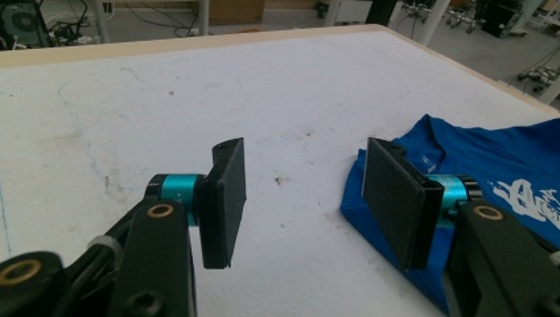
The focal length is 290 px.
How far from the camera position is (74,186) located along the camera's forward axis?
198 millimetres

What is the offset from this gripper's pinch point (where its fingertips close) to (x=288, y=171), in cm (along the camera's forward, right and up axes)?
(13.9, -0.3, -0.9)

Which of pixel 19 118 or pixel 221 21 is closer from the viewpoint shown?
pixel 19 118

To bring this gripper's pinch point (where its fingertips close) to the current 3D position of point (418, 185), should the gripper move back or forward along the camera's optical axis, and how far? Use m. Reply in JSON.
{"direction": "back", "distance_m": 0.034}

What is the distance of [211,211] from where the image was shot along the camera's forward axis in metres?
0.08

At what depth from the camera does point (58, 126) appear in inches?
9.31

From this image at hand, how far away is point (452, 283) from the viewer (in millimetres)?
73

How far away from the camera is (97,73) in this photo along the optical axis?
0.30 meters

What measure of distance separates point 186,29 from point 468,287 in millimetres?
2250

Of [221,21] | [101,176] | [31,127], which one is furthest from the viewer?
[221,21]

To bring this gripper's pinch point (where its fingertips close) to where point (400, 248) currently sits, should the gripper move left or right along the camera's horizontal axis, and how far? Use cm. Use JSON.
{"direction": "right", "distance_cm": 2.6}

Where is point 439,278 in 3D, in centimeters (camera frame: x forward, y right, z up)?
(19.0, 10.6, -8.0)

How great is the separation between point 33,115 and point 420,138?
1.241ft

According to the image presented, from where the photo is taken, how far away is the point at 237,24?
2.32 meters

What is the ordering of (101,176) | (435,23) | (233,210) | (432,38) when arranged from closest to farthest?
(233,210)
(101,176)
(435,23)
(432,38)

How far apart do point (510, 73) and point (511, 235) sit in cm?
338.7

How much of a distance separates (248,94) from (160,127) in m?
0.11

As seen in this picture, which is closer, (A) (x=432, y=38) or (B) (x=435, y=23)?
(B) (x=435, y=23)

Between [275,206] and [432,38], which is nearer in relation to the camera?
[275,206]

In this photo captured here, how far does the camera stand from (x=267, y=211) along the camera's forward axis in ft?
0.70

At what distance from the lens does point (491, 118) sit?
0.41 m

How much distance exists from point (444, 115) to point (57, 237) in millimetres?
432

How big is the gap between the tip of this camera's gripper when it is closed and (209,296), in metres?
0.11

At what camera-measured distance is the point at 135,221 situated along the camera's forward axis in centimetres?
6.6

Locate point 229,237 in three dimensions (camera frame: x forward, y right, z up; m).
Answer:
(0.085, -0.015, -0.023)

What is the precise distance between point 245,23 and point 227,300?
2514 millimetres

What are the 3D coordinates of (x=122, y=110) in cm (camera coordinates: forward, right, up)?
(26.7, -14.8, 4.5)
